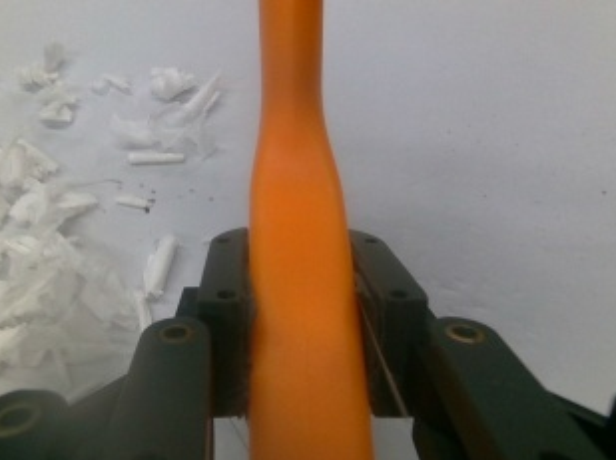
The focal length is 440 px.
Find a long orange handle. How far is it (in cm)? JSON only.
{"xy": [309, 409], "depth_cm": 7.2}
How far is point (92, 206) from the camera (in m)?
0.199
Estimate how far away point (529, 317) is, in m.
0.154
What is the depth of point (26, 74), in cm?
25.6
